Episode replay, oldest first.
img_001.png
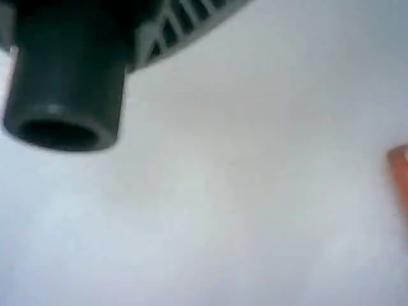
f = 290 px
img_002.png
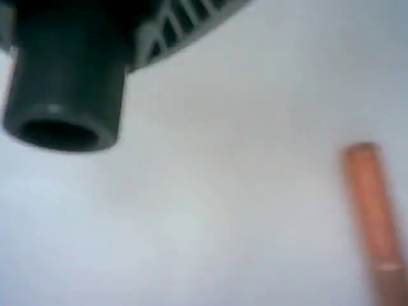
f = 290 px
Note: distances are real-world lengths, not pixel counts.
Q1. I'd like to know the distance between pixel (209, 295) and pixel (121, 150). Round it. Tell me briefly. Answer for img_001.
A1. ~4in

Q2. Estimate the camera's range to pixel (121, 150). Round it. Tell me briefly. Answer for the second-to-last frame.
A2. Approximately 7in.

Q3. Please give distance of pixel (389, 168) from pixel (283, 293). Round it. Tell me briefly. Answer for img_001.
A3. 4in or so.

